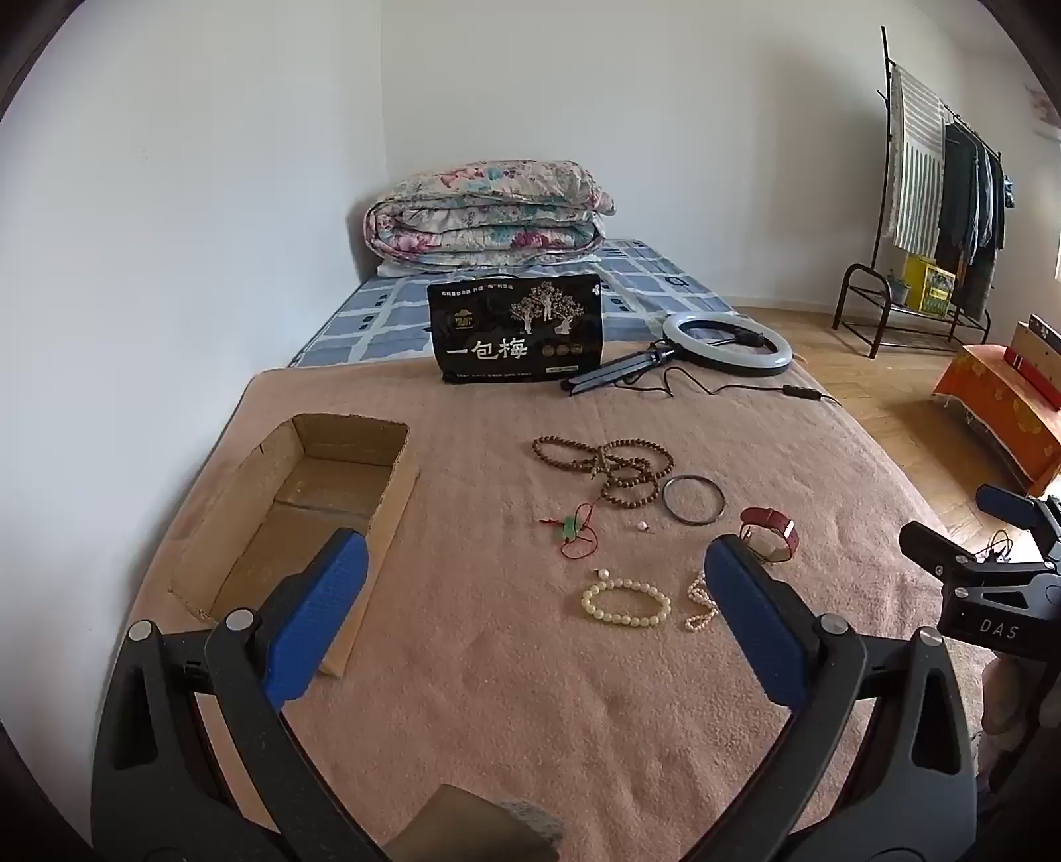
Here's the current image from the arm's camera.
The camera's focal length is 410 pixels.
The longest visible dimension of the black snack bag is 236 millimetres.
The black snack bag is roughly 145 millimetres across.
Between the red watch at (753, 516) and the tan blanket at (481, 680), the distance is 262 millimetres.
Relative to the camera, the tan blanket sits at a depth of 254 millimetres.
